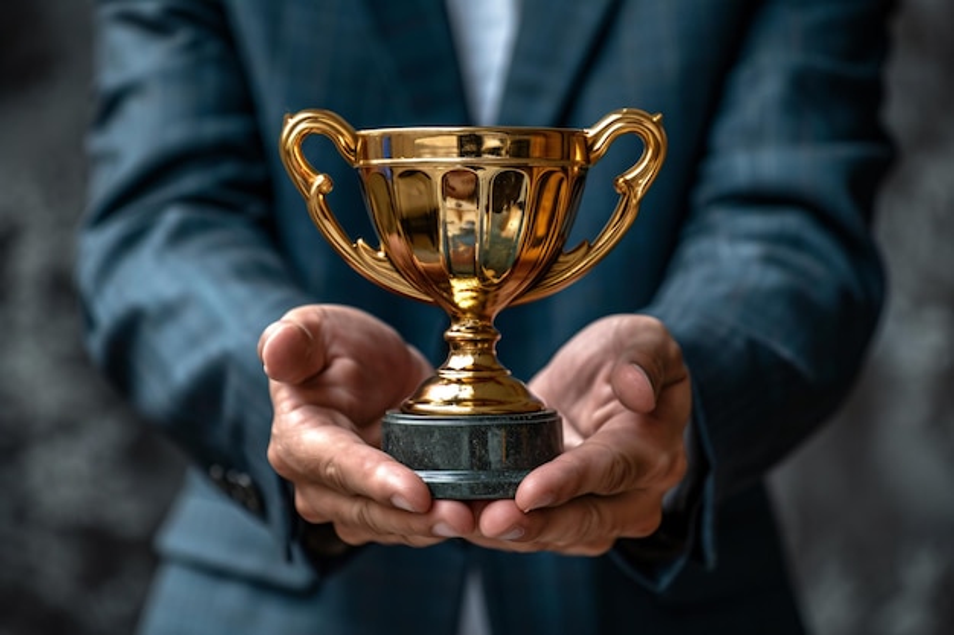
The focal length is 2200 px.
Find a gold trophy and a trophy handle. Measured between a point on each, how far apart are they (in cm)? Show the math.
Gold trophy: pixel (473, 268), depth ~ 96.6 cm
Trophy handle: pixel (622, 186), depth ~ 98.1 cm
Offset across the image ~ 7.6 cm
Depth offset = 98.1 - 96.6 = 1.5 cm
Distance = sqrt(offset across the image**2 + depth offset**2) = sqrt(7.6**2 + 1.5**2) = 7.7 cm
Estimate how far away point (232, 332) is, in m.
1.130
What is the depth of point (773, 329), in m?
1.131
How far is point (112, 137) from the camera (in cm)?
125.9
